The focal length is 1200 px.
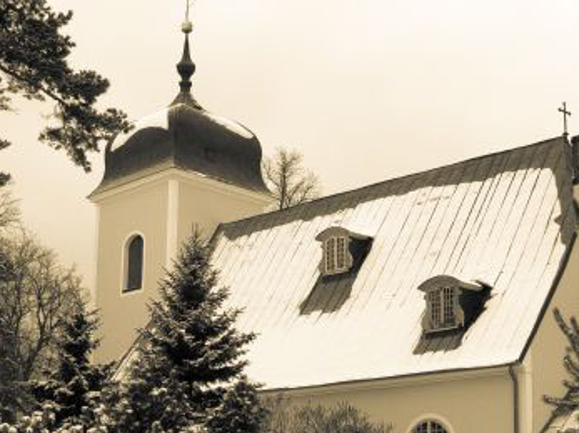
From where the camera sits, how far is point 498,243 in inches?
969

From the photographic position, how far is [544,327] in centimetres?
2215

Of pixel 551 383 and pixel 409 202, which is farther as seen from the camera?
pixel 409 202

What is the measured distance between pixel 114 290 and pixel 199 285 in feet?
60.5

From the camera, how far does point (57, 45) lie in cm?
1938

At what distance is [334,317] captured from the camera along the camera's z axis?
87.3 feet

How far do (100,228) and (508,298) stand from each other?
1621cm

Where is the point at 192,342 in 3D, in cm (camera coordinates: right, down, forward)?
(-133, 173, 1644)

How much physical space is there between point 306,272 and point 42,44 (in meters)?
11.5

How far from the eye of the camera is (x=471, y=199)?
26493 millimetres

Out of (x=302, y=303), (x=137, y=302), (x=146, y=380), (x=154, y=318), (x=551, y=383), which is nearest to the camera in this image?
(x=146, y=380)

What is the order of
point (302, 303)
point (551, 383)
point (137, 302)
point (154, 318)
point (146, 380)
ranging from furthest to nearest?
point (137, 302), point (302, 303), point (551, 383), point (154, 318), point (146, 380)

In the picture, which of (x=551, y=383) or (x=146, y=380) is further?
(x=551, y=383)

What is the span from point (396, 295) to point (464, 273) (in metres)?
1.73

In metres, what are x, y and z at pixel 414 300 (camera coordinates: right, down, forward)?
(2.60, 1.75, 25.08)

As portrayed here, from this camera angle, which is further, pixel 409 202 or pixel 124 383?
pixel 409 202

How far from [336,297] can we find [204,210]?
8.03 metres

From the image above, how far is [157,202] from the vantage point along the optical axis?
34.2m

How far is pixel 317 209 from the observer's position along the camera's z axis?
3095 cm

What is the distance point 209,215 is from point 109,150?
163 inches

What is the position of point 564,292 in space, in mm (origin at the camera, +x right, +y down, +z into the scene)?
(5159, 1426, 22741)

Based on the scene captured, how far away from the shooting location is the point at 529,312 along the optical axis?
22396mm

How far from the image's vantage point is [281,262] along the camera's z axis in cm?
2997
